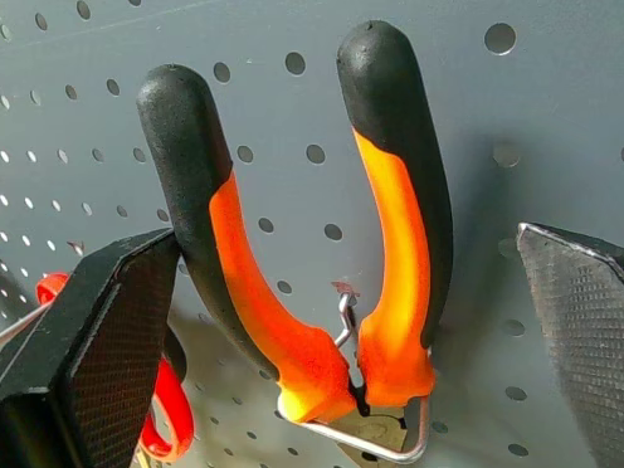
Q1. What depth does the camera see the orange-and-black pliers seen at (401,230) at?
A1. 9.6 cm

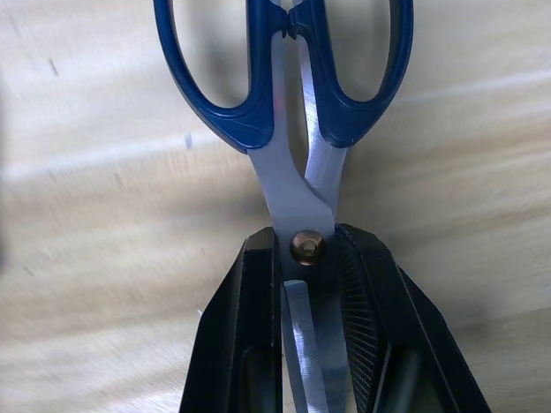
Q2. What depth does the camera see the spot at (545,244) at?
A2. 12.4 cm

